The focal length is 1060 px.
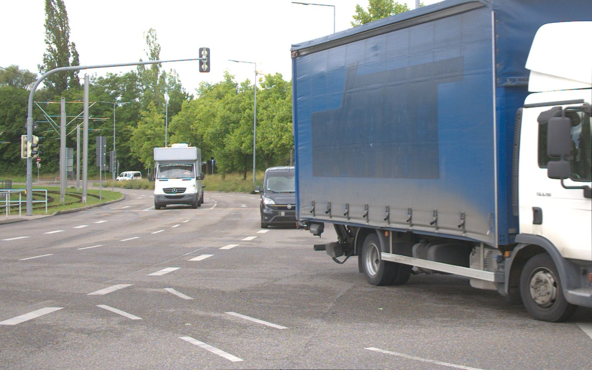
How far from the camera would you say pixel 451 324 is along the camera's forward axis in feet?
37.3

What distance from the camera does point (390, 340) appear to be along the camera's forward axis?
1022 centimetres

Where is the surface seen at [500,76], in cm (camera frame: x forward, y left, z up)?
(1211, -237, 120)

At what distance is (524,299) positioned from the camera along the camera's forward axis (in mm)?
11573

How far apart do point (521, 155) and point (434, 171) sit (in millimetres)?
1684

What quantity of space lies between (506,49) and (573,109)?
5.28 ft

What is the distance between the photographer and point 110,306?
43.2 feet

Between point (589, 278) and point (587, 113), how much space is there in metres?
1.65

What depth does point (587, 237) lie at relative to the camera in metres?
10.5

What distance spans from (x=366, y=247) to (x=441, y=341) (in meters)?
5.72

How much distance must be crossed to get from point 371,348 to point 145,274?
8684mm

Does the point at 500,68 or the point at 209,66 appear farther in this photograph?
the point at 209,66

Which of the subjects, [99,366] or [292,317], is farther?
[292,317]

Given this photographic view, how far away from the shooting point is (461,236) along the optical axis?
1260 centimetres

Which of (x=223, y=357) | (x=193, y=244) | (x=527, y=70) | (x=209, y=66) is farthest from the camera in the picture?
(x=209, y=66)

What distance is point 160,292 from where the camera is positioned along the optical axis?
48.7 ft

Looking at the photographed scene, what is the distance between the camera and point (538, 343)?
33.1 ft

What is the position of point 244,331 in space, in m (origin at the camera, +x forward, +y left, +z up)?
(10.85, 0.51, -1.53)

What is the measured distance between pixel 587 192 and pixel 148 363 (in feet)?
15.3

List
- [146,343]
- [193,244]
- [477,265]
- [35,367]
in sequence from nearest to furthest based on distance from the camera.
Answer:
[35,367] < [146,343] < [477,265] < [193,244]

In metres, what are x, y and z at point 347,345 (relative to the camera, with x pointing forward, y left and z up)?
(9.95, -0.50, -1.53)

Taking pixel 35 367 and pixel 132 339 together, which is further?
pixel 132 339

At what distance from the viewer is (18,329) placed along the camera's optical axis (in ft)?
36.2
